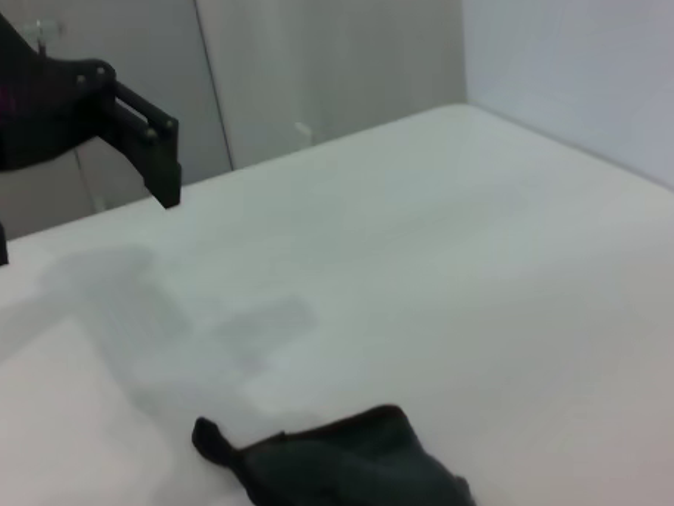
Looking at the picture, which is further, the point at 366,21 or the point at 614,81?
the point at 366,21

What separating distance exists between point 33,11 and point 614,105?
130.1 centimetres

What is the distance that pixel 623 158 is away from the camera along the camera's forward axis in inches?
27.36

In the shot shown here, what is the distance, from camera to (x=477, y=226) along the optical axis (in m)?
0.65

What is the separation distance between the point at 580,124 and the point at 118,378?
418 millimetres

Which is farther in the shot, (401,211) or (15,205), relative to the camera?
(15,205)

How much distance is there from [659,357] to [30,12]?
1.48m

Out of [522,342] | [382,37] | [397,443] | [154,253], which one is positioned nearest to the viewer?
[397,443]

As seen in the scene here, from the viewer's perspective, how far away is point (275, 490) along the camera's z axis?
1.393 ft

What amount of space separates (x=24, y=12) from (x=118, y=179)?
39.8 centimetres

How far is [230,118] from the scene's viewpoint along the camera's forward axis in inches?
73.81

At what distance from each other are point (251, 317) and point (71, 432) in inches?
5.34

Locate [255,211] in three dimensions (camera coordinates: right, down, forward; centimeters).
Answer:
(-6.5, -3.3, 71.0)

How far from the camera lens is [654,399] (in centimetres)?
46.9

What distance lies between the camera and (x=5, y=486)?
1.532ft

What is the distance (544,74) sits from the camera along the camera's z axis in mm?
745

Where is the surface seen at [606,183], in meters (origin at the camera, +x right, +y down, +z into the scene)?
(0.201, -0.052, 0.677)

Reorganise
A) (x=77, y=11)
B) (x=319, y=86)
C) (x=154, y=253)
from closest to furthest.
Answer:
1. (x=154, y=253)
2. (x=319, y=86)
3. (x=77, y=11)

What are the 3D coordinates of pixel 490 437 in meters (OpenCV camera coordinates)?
(0.077, 0.093, 0.457)

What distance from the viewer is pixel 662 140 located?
65.2 centimetres

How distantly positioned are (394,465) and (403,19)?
825 millimetres

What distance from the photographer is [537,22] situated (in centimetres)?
73.4

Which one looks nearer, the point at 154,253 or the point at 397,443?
the point at 397,443
